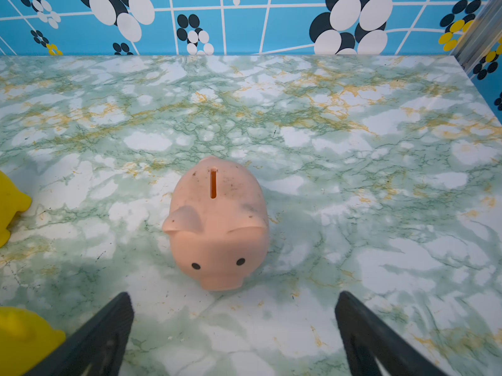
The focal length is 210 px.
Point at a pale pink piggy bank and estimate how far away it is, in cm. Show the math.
Position in the image: (215, 226)
Edges: (179, 267), (256, 180)
Apparent size = √((256 − 179)² + (267 − 180)²) = 116 px
True size ≈ 9.9 cm
Distance from the camera = focal length × true size ÷ apparent size = 210 × 9.9 ÷ 116 = 17.9 cm
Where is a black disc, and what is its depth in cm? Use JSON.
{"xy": [320, 25], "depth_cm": 42.5}
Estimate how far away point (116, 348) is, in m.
0.091
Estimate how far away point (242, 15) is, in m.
0.430
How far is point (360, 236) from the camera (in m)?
0.253
